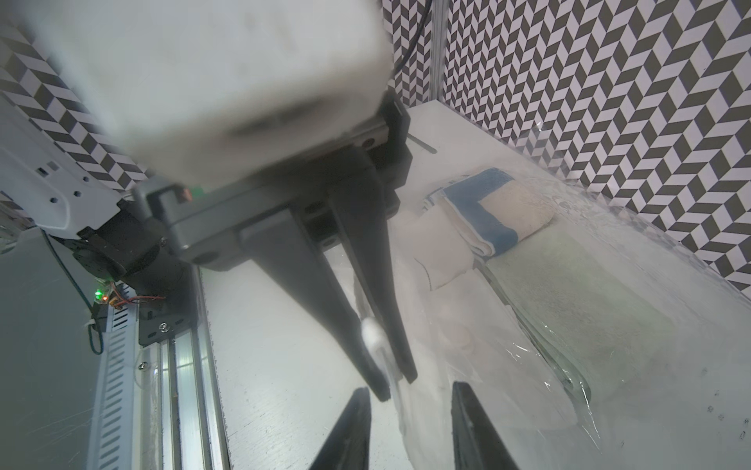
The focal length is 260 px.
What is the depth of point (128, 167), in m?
0.526
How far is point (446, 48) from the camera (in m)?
0.710
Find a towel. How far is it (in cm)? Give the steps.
Location: (496, 211)
Edge pixels: (460, 177), (523, 238)
Apparent size = sqrt((523 - 460)^2 + (238 - 177)^2) = 88 px
Actual size ≈ 17.4 cm
Distance = focal length * actual size / apparent size = 260 * 17.4 / 88 = 51.4 cm
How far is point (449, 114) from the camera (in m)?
0.766
